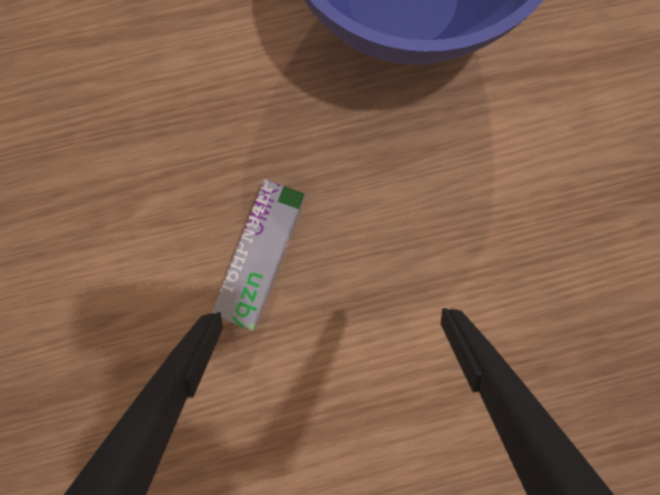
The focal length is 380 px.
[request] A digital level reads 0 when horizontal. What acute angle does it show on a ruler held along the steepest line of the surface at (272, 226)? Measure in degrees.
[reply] Approximately 0°.
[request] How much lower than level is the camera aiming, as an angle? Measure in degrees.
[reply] Approximately 84°.
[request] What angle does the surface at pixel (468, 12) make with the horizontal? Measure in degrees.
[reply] Approximately 47°.
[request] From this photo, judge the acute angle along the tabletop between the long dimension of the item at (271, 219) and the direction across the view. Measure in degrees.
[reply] Approximately 70°.
